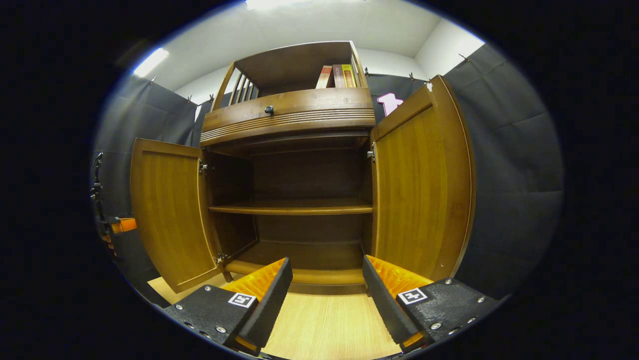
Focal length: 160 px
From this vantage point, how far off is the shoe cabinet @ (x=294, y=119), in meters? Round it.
0.40 meters.
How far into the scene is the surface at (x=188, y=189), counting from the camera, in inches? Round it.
15 inches.
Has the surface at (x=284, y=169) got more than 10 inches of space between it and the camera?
Yes.
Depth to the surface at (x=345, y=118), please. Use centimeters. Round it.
39 centimeters.
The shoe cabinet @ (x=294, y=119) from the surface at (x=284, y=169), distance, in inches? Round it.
16 inches.
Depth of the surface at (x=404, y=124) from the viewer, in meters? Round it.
0.23 meters.
